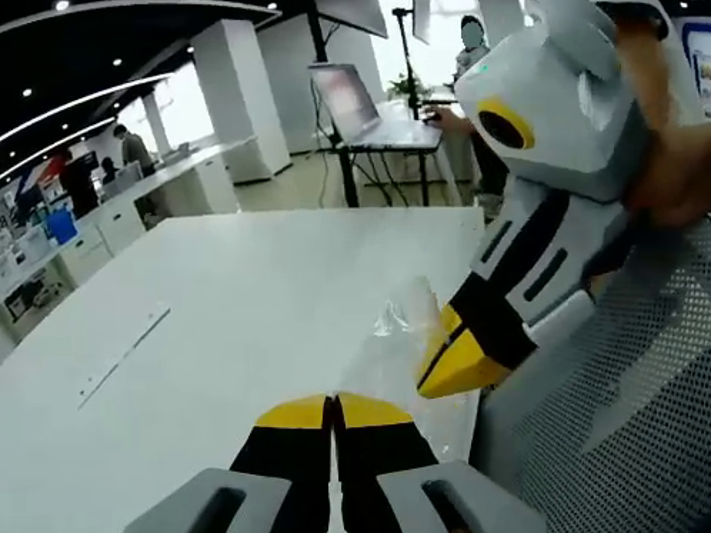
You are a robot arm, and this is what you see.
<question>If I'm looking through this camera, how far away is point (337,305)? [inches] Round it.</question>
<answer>19 inches.</answer>
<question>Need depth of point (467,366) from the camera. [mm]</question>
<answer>Roughly 136 millimetres from the viewpoint.</answer>
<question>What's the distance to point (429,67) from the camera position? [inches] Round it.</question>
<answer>Point (429,67) sits about 133 inches away.</answer>
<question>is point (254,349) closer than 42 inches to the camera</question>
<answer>yep</answer>
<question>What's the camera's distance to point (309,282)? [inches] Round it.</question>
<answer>It's roughly 22 inches from the lens.</answer>
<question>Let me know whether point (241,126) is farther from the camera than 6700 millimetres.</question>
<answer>nope</answer>
